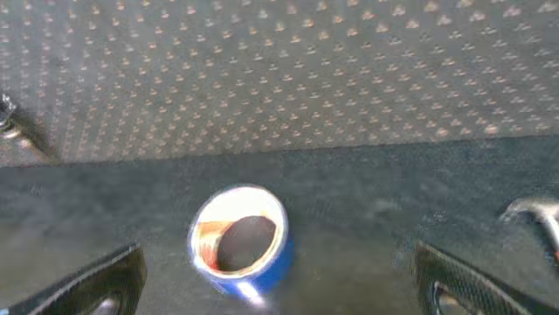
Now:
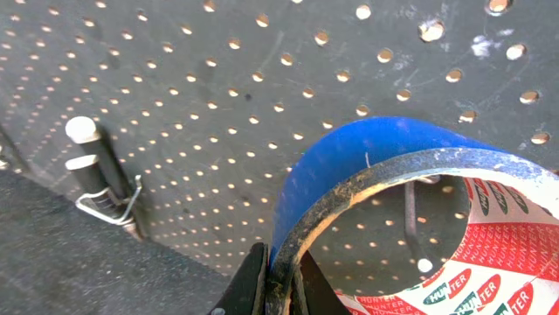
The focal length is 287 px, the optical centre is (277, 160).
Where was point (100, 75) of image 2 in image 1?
out of view
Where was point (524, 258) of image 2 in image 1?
out of view
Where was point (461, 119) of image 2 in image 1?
out of view
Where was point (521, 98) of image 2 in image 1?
out of view
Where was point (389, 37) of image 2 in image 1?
out of view
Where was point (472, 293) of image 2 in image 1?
out of view
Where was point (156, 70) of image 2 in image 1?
out of view
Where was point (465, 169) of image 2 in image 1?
moved
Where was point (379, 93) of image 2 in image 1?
out of view
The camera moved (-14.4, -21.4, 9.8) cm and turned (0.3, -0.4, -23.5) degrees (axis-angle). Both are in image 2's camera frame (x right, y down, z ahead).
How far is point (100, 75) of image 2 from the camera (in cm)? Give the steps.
In image 1: out of view, so can't triangulate
Depth ≈ 18.5 cm
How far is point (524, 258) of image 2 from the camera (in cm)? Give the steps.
In image 1: out of view, so can't triangulate
Depth ≈ 8.9 cm
